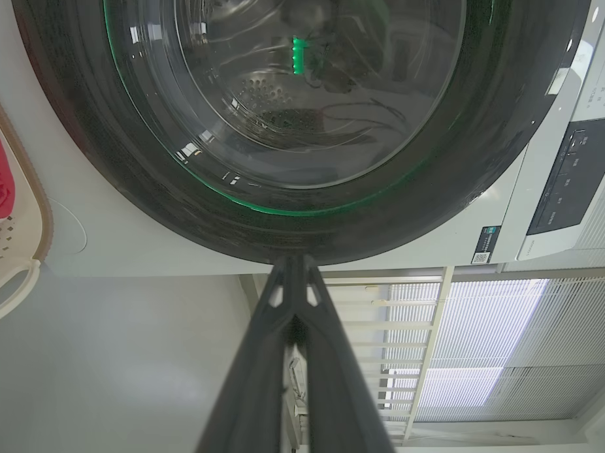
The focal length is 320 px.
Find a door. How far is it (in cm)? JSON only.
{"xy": [137, 180], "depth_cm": 34.3}
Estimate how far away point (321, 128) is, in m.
0.374
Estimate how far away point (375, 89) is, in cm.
34.1
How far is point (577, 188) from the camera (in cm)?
38.6
